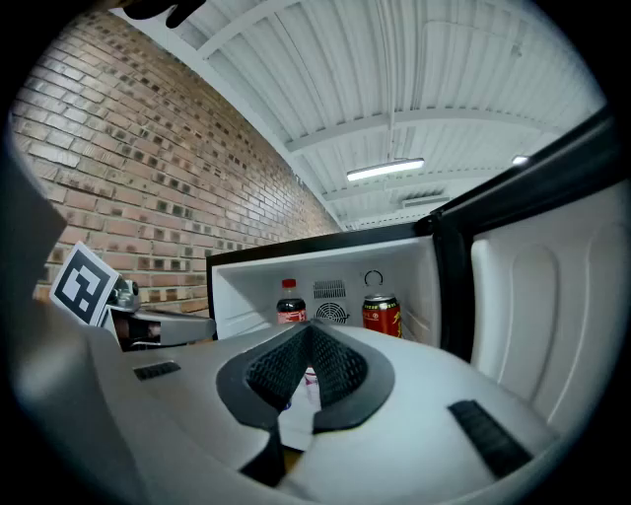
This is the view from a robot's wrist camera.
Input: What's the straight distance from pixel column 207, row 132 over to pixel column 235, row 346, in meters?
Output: I get 1.09 meters.
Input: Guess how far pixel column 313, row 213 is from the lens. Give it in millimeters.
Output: 2132 millimeters from the camera.
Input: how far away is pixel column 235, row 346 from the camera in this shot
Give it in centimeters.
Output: Pixel column 235, row 346 sits about 7 centimeters away.
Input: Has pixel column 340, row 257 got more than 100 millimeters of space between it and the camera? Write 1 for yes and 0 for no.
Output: 1
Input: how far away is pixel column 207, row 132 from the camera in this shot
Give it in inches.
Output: Somewhere near 24 inches.
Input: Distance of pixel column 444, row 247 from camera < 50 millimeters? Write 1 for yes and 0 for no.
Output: 0
